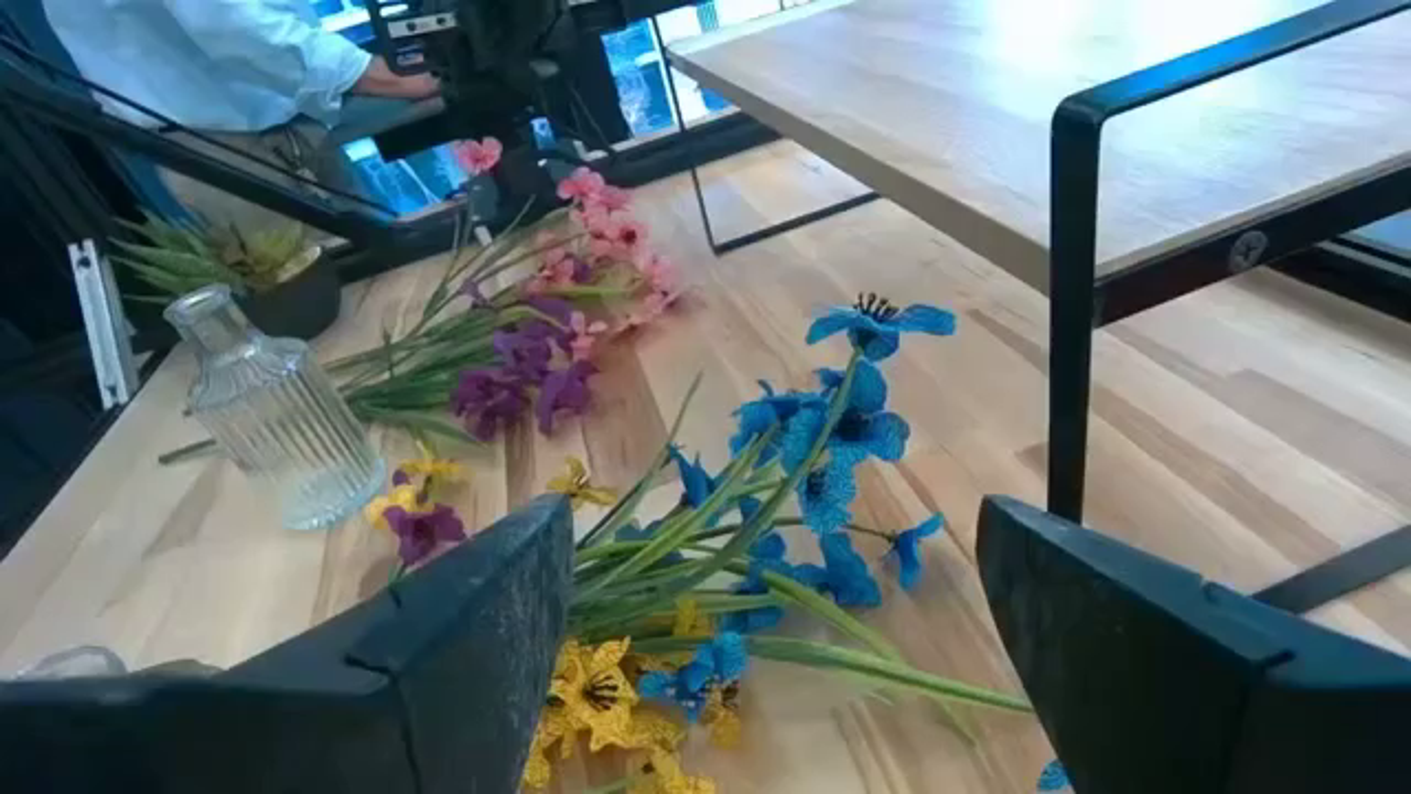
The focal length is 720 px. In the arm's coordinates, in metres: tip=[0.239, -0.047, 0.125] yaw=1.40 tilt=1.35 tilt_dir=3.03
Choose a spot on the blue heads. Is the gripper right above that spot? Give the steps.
Blue heads: pixel (827, 431)
Going straight down, the gripper lands: below the picture
Gap right in the picture ≈ 0.008 m
Gap up in the picture ≈ 0.085 m
Picture right, in the arm's axes = (cos(yaw), sin(yaw)) = (cos(1.40), sin(1.40)) = (0.170, 0.985)
Picture up, in the arm's axes = (-sin(yaw), cos(yaw)) = (-0.985, 0.170)
Move = gap right * picture right + gap up * picture up = 0.008 * (0.170, 0.985) + 0.085 * (-0.985, 0.170) = (-0.082, 0.022) m
Goal = tip + move = (0.239, -0.047) + (-0.082, 0.022) = (0.157, -0.025) m
Distance to move = sqrt((-0.082)^2 + 0.022^2) = 0.085 m
Lined up (within 0.02 m)? 0.085 >= 0.02, so no
